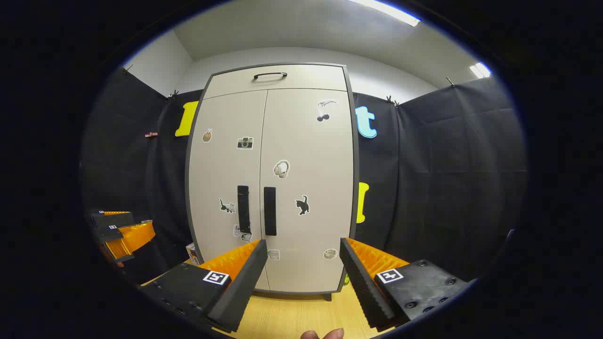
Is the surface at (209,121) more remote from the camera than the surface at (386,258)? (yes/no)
yes

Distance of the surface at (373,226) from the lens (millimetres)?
approx. 799 mm

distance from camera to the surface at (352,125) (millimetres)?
approx. 370 mm

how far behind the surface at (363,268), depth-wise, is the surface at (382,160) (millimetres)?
approx. 725 mm

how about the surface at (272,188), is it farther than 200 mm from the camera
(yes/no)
yes

